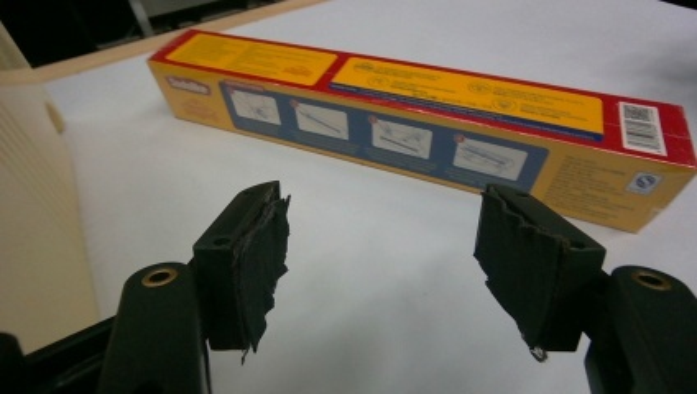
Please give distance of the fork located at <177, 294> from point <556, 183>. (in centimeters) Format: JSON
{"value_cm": null}
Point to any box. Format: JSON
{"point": [428, 123]}
